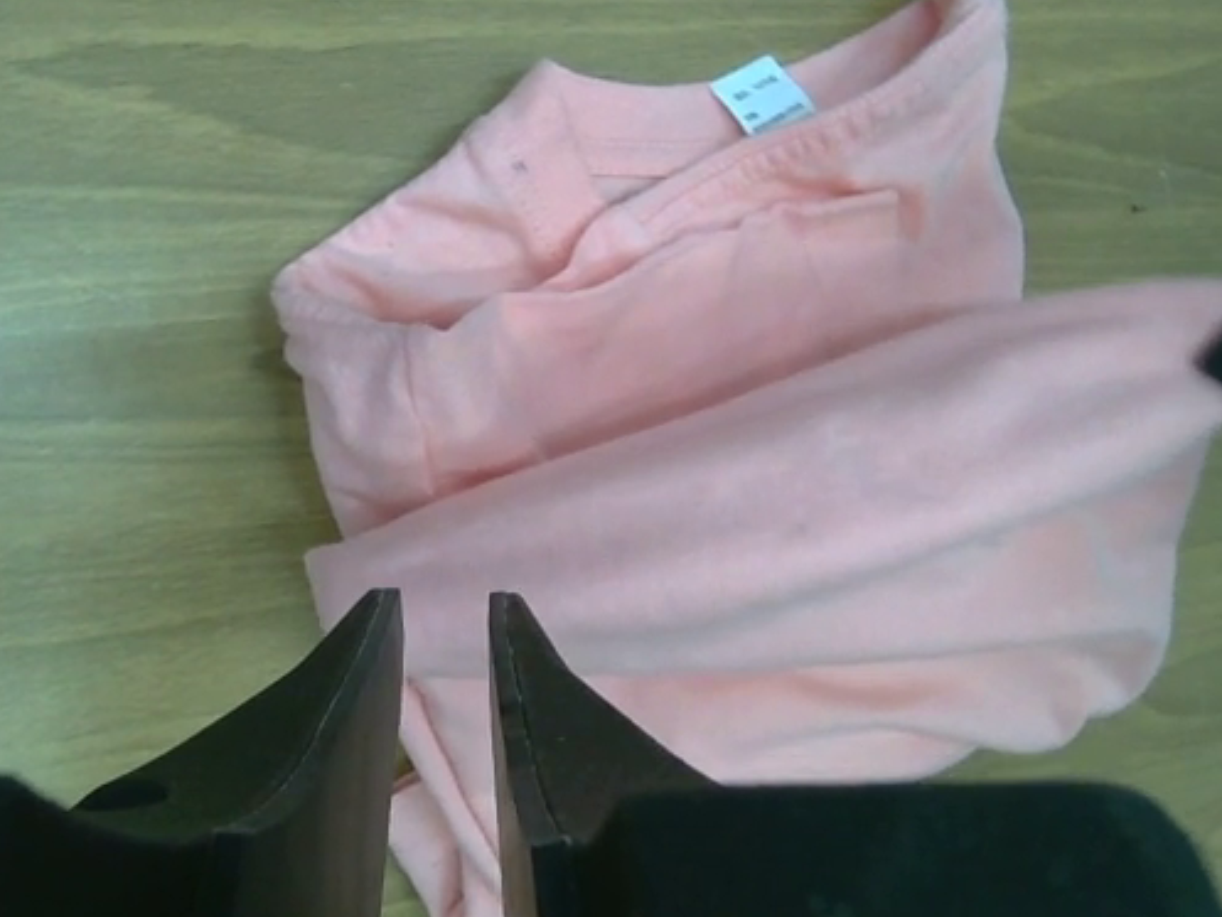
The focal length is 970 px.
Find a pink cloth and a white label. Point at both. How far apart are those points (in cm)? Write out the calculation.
Pink cloth: pixel (687, 382), depth ≈ 27.7 cm
White label: pixel (758, 92), depth ≈ 28.0 cm
Gap across the image ≈ 8.8 cm
Depth gap = 28.0 − 27.7 = 0.3 cm
Distance = √(gap across the image² + depth gap²) = √(8.8² + 0.3²) = 8.8 cm
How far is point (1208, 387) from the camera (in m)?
0.20
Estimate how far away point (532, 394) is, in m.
0.26
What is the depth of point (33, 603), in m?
0.24
